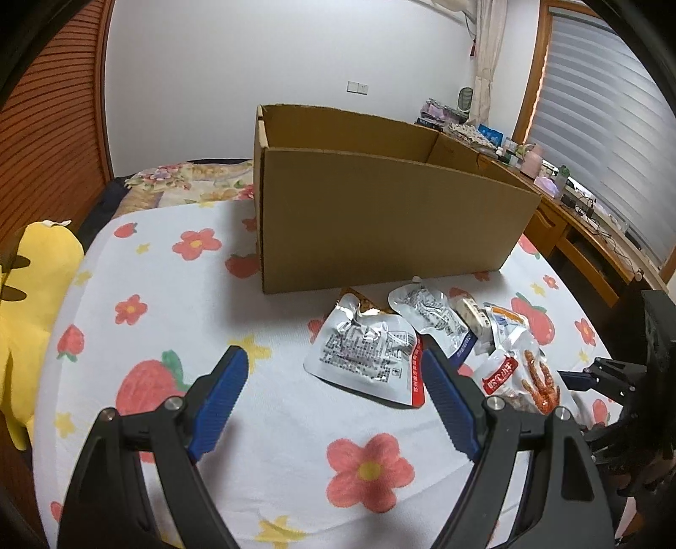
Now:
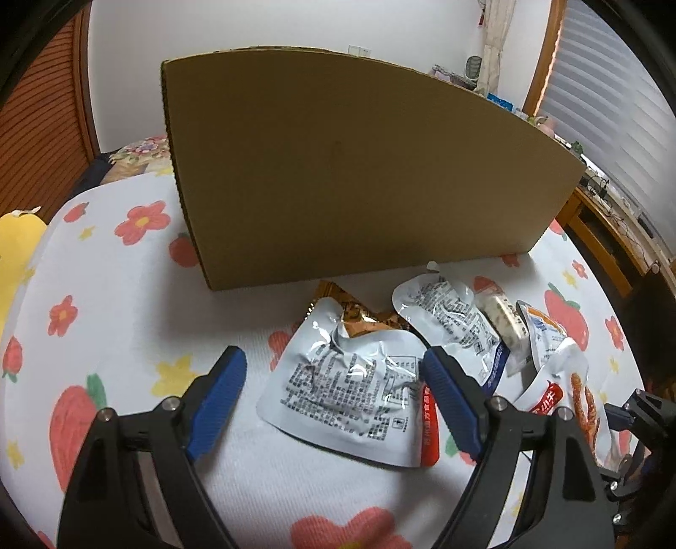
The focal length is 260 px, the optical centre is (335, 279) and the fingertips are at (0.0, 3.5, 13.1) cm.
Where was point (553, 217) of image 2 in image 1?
[517, 242]
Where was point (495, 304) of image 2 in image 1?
[463, 304]
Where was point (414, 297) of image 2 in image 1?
[403, 298]
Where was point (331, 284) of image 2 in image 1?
[350, 289]
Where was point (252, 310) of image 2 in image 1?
[295, 306]
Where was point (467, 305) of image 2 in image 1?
[440, 303]
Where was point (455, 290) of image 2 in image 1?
[432, 294]
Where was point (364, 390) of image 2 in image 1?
[374, 348]
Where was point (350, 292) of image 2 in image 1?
[363, 293]
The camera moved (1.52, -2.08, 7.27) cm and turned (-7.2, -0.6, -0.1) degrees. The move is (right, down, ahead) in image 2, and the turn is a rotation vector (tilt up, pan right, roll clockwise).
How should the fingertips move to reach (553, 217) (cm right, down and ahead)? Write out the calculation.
Match in image 1: (517, 242)
Lens distortion: too large to triangulate
Depth ≈ 18.3 cm
Right of the camera ≈ 21.6 cm
Down from the camera ≈ -6.1 cm
Offset = (right, down, depth) − fingertips = (21.6, -6.1, 18.3) − (0.0, 3.5, 13.1) = (21.6, -9.6, 5.2) cm
If I closed now, would that point be between the fingertips? no
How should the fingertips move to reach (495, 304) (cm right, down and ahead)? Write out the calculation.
Match in image 1: (463, 304)
Lens distortion: significant, but it mostly cancels in the depth
Corrected for the turn = (463, 304) rotated by (7.2, 0.6, 0.1) degrees = (466, 272)
Disparity in y = 272 − 304 = -32 px
Pixels from centre = 272 − 279 = -7 px
Depth = (focal length × move down − pixels from centre × move ahead) ÷ disparity = (260 × (-2.08) − (-7) × 7.27) ÷ (-32) = (-540.8 − (-50.89)) ÷ (-32) = -489.91 ÷ (-32) = 15.3 cm
Right of the camera ≈ 11.0 cm
Down from the camera ≈ 1.7 cm
Offset = (right, down, depth) − fingertips = (11.0, 1.7, 15.3) − (0.0, 3.5, 13.1) = (11.0, -1.8, 2.2) cm
If I closed now, would that point be between the fingertips? no
